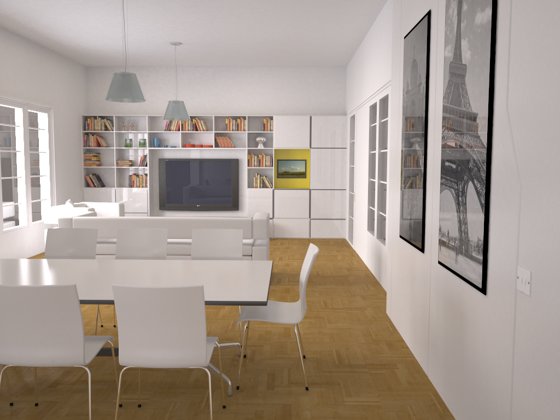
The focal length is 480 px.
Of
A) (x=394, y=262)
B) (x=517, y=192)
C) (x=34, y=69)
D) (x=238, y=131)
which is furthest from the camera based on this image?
(x=238, y=131)

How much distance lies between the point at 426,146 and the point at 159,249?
2.52 m

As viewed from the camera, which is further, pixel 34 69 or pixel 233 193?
pixel 233 193

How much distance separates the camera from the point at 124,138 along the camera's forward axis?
33.0 feet

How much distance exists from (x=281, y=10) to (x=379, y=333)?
418 cm

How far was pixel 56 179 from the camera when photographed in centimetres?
872

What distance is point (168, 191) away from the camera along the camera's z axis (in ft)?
33.0

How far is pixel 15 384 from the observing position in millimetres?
3391

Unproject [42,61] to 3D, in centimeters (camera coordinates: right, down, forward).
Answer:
(-403, -235, 824)

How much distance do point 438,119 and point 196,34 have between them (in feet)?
16.9

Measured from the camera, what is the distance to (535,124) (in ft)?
6.61

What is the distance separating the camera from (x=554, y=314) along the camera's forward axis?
1864 mm

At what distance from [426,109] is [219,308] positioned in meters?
2.98

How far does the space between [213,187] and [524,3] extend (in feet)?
27.3

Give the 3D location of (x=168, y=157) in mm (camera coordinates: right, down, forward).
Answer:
(-2314, -886, 10083)

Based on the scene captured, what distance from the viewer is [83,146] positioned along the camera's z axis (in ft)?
32.4

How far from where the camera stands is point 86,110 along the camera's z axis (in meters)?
10.0

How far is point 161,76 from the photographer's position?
10.0m

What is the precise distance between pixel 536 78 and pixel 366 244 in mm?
5433

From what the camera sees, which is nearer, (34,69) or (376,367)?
(376,367)

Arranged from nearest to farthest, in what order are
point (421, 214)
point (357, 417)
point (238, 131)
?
1. point (357, 417)
2. point (421, 214)
3. point (238, 131)

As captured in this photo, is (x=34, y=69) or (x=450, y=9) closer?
(x=450, y=9)

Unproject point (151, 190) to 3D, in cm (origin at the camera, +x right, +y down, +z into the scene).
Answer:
(-266, -19, 1004)
